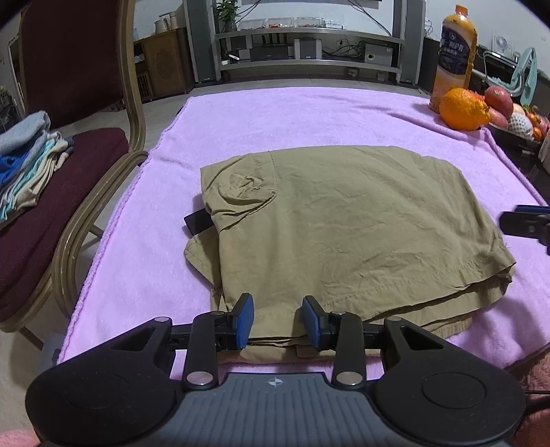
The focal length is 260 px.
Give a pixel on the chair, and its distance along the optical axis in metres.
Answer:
(85, 144), 0.306 metres

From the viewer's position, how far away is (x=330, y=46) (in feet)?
5.76

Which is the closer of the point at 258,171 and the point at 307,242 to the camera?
the point at 307,242

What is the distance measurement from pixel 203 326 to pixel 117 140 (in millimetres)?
386

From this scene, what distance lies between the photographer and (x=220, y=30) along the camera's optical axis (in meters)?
1.58

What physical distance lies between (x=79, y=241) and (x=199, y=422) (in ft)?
0.90

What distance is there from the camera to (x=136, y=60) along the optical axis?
4.971 ft

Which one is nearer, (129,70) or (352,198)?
(352,198)

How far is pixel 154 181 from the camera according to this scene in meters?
0.29

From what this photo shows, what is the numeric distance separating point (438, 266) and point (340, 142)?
0.755 ft

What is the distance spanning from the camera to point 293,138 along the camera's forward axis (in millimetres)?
339

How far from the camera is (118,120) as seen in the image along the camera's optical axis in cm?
164.9

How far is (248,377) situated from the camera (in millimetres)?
63

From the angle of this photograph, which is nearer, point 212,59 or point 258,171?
point 258,171

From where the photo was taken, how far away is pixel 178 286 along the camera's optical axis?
18.8 centimetres

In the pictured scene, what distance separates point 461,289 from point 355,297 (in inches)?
3.51

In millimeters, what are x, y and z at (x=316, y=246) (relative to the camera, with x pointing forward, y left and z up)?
(171, -27, -2)

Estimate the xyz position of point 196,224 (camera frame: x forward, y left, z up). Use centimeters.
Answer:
(22.5, 7.3, 1.7)

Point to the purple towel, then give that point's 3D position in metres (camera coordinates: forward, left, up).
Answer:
[309, 117], at (0.391, -0.056, 0.211)
